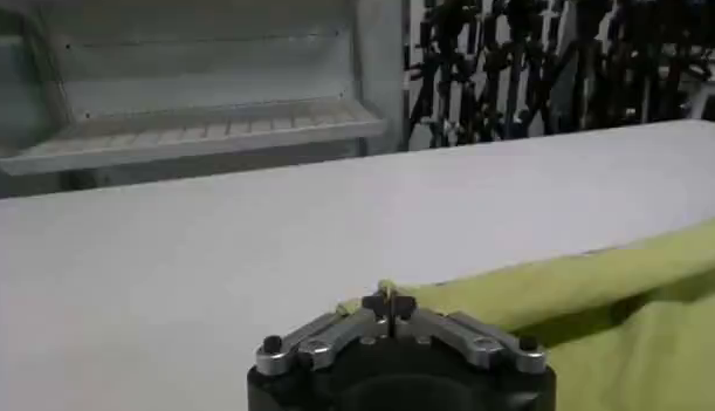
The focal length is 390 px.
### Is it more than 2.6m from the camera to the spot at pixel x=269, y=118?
no

